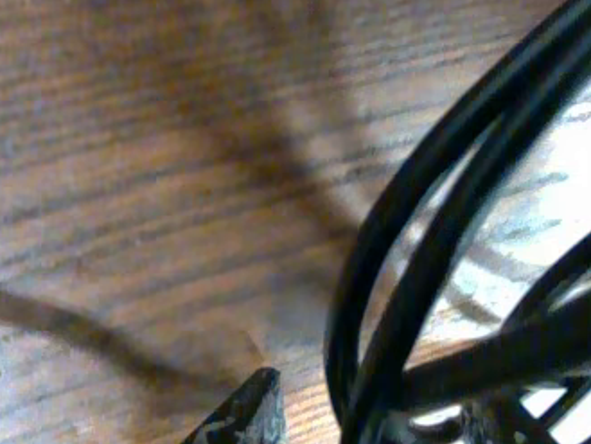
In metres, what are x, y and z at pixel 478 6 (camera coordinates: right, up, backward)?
(0.026, 0.031, -0.079)

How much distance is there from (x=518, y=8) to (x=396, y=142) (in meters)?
0.03

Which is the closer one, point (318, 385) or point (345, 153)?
point (345, 153)

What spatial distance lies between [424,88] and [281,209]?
0.090ft

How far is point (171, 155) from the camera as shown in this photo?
0.08 meters

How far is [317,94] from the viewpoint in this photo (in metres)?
0.08

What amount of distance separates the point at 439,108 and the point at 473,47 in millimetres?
10

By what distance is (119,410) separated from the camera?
0.10 m

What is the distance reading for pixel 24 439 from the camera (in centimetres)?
9.6

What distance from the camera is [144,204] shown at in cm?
8.2

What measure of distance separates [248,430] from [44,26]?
52 mm

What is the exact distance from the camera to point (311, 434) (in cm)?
11.1

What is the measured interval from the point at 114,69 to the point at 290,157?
2.5 centimetres

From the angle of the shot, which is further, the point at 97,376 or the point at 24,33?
the point at 97,376

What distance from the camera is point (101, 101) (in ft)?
0.24

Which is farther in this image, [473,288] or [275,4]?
[473,288]

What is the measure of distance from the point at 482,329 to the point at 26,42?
3.45 inches

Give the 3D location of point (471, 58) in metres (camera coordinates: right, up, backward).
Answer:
(0.026, 0.024, -0.082)

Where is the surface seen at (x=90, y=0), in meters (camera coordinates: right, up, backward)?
(-0.023, 0.025, -0.069)

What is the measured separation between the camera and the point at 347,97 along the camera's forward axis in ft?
0.27

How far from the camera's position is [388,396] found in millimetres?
83
